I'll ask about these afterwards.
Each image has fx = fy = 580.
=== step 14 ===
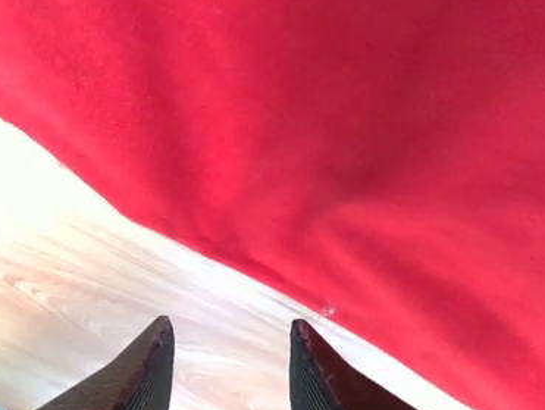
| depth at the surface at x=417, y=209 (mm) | 149 |
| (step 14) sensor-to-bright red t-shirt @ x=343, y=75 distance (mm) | 127 |
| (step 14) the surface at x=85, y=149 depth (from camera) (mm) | 156 |
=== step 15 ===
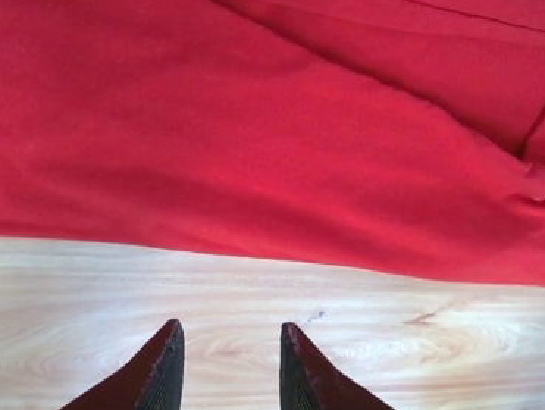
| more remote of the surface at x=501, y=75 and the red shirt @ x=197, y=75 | surface at x=501, y=75 |
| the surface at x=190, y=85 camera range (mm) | 229 |
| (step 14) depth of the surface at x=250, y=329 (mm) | 213 |
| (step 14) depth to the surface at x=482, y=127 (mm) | 128 |
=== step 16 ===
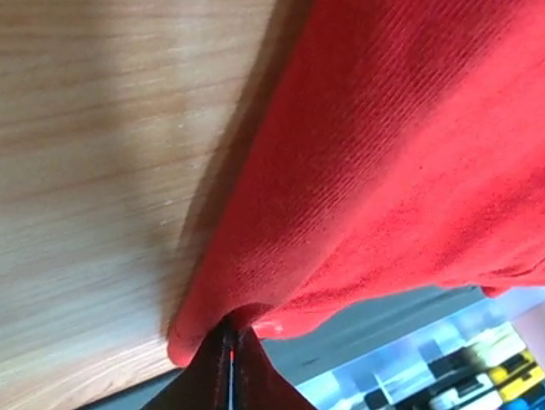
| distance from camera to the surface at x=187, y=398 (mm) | 90 |
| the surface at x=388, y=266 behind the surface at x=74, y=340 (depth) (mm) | 46 |
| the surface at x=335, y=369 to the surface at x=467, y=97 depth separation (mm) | 220 |
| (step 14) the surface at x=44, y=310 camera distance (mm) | 237 |
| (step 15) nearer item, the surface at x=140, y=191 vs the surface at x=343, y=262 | surface at x=140, y=191 |
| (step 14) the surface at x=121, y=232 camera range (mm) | 187 |
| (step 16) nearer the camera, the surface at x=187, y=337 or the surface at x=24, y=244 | surface at x=24, y=244 |
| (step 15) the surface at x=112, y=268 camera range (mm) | 277 |
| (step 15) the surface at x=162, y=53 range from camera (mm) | 217 |
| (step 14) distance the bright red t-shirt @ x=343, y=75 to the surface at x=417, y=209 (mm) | 43 |
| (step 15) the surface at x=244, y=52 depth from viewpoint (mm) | 227 |
